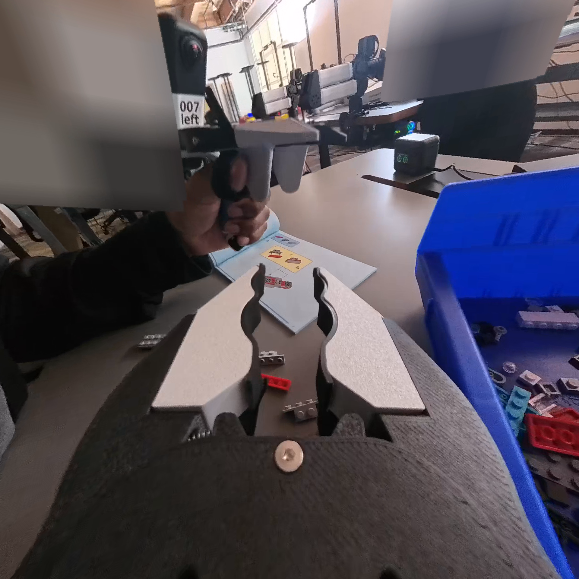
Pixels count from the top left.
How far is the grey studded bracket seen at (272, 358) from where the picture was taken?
214 millimetres

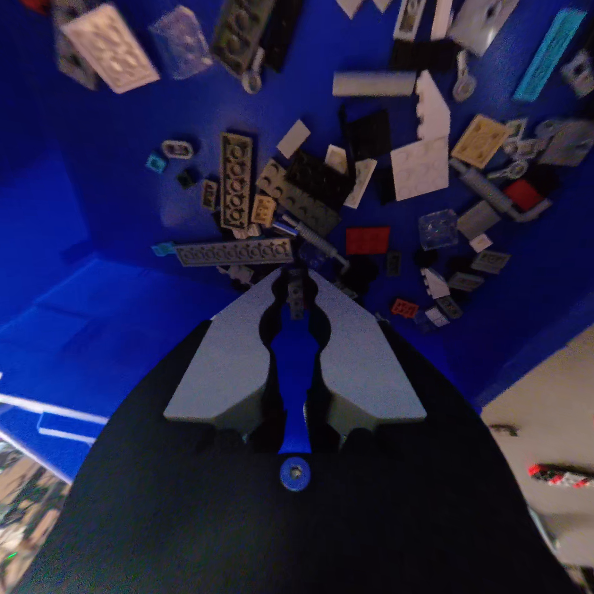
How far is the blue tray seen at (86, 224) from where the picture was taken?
172 millimetres

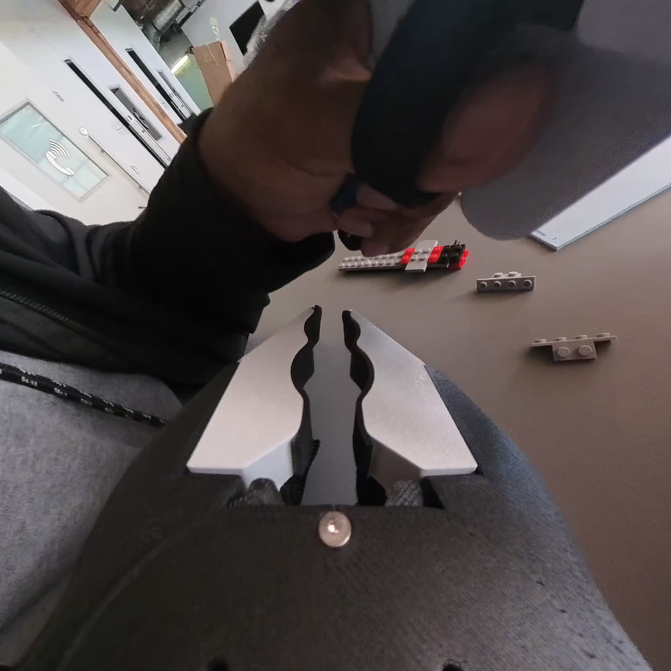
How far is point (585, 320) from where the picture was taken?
147 millimetres

